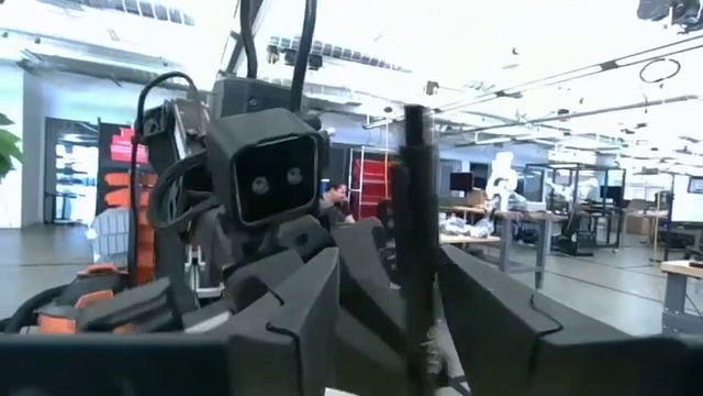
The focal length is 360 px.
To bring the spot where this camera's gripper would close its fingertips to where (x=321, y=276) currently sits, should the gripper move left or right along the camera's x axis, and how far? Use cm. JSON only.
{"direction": "left", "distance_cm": 1.8}

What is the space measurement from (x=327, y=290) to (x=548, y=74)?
17.880 ft

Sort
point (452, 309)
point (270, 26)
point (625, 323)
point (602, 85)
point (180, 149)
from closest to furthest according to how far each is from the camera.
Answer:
point (452, 309) < point (180, 149) < point (625, 323) < point (270, 26) < point (602, 85)

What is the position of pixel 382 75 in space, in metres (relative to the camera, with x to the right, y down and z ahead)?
(0.422, -1.736, 4.969)

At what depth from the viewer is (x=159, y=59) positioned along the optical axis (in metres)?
4.81

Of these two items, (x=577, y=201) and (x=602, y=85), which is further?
(x=577, y=201)

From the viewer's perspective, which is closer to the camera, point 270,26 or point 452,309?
point 452,309

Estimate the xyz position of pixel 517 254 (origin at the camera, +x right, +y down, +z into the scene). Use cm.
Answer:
(223.1, 74.7, 477.0)

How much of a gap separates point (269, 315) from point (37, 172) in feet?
20.84

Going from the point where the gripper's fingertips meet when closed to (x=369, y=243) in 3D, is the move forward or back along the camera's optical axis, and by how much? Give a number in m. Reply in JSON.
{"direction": "forward", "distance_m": 0.059}

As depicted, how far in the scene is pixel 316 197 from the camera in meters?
0.19

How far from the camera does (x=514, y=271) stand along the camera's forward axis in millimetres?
4134

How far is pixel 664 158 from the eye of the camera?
492.6cm

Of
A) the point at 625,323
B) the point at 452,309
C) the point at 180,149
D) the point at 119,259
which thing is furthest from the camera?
the point at 625,323

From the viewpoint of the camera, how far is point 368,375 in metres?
0.12

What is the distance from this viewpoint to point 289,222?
18.5 cm

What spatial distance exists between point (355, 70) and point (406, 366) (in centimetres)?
515.5

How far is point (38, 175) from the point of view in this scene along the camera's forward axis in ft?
15.64

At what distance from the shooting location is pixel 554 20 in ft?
12.03

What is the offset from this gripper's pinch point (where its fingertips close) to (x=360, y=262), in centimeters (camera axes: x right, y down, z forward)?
(-0.7, 1.0, 5.0)

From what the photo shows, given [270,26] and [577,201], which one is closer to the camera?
[270,26]

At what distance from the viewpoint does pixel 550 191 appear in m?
5.14

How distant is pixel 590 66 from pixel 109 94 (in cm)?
639.6

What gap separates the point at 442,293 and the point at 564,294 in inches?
179.13

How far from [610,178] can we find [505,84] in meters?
2.09

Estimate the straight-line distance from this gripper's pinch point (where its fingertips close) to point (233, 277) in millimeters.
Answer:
73

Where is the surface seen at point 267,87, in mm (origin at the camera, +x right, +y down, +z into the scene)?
(-54, -71, 226)
